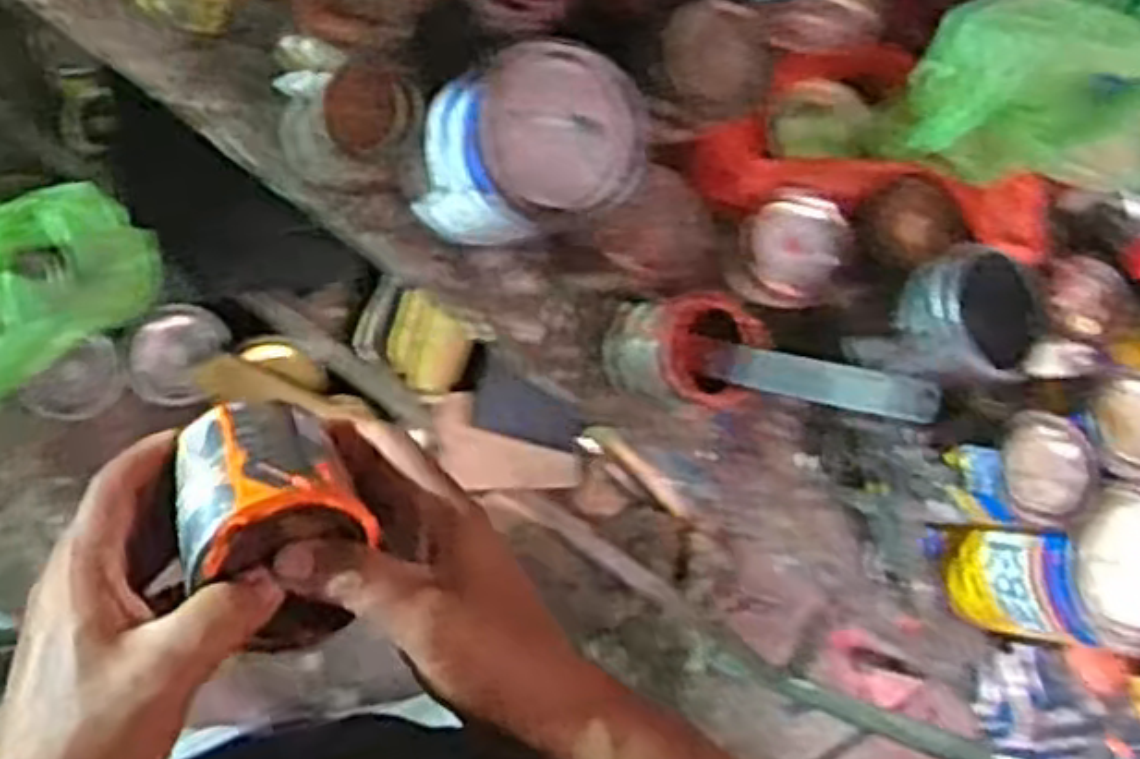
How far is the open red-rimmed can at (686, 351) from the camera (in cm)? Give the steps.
Opposite edges: (602, 345), (770, 345)
Physical span: about 10.7 cm
Span in the image = 770 - 602 = 168 px
Focal length: about 1240 px
Depth = focal length * physical span / span in the image = 1240 * 10.7 / 168 = 79.0 cm
